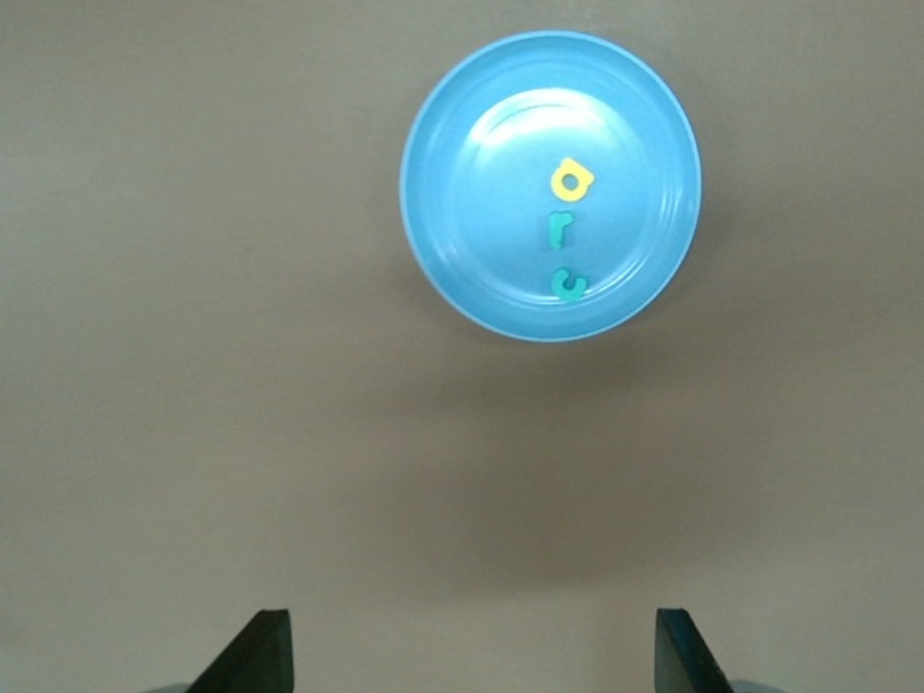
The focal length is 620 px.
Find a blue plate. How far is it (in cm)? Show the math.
Pixel: (480, 191)
Endpoints: (551, 32), (551, 341)
Size in the image = 341 − 32 = 309 px
True size ≈ 19.7 cm
Distance from the camera = focal length × true size ÷ size in the image = 620 × 19.7 ÷ 309 = 39.5 cm
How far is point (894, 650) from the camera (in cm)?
56.0
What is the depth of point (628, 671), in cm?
59.1
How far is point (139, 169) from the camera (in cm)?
44.0
